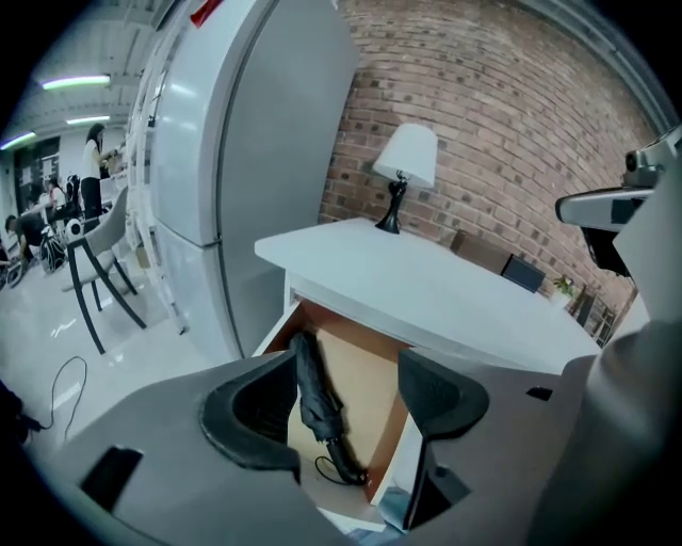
- Tell me if the open drawer is beyond 800 millimeters from the camera. Answer n/a if you can't see it.
- No
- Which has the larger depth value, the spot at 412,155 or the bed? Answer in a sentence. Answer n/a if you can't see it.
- n/a
- Say which is more distant from the camera: the spot at 375,173 or the spot at 228,301. Tell me briefly.
- The spot at 375,173, I'd say.
- Which sits further from the lens, the spot at 271,187 or the spot at 413,211? Answer in a sentence.
- I think the spot at 413,211.
